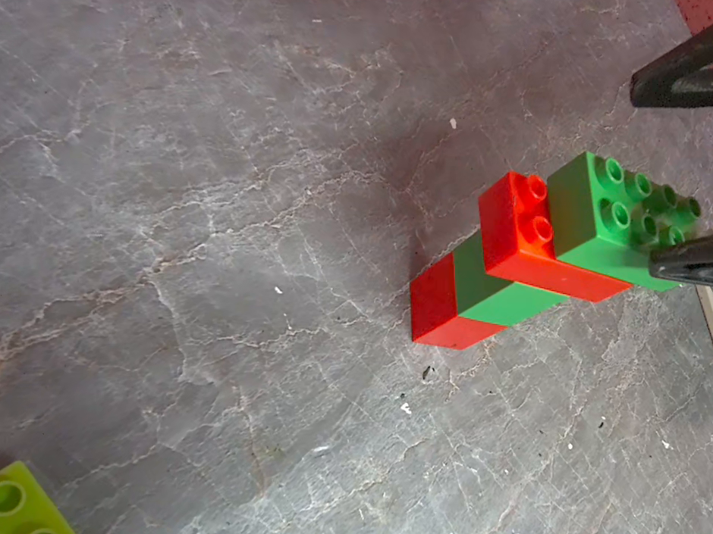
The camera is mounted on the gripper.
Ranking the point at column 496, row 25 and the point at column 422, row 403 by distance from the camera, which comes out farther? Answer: The point at column 496, row 25.
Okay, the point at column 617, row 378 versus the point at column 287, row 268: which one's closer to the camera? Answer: The point at column 287, row 268.
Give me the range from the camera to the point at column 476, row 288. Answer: 8.6 in.
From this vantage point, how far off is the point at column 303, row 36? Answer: 12.0 in.
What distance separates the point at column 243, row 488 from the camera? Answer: 7.7 in.
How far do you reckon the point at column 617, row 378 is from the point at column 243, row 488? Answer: 9.9 in.
